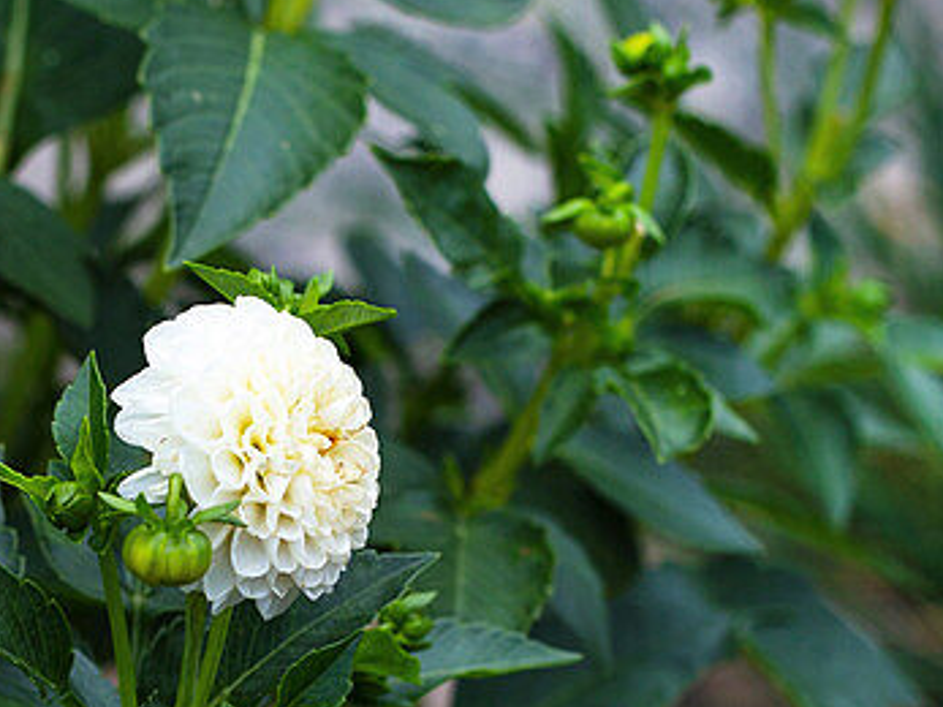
Measured across, the white dahlia flower seen at (256,447) comes to 57 millimeters.
From the lens, the white dahlia flower seen at (256,447) is about 703 millimeters away.
